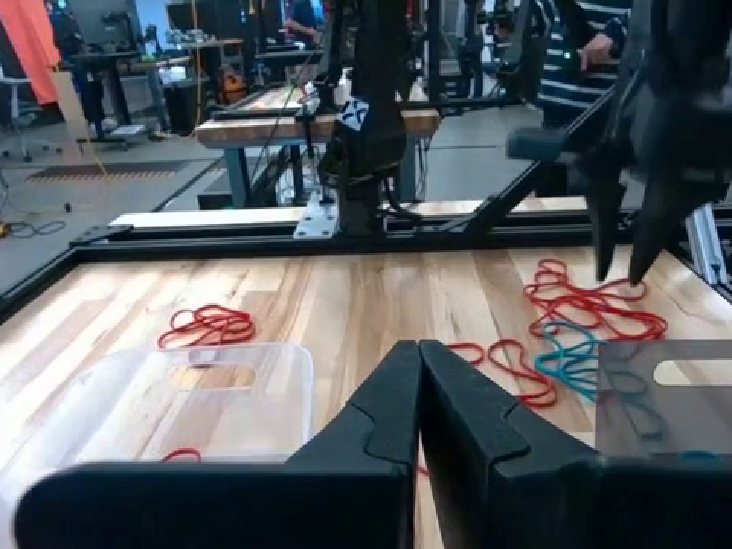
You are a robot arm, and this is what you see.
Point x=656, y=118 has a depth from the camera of 0.267 meters.
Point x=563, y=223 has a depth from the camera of 0.620 meters.
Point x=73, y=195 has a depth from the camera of 3.709 meters.
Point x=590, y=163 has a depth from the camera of 0.308 meters.
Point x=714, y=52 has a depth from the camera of 0.278 meters.
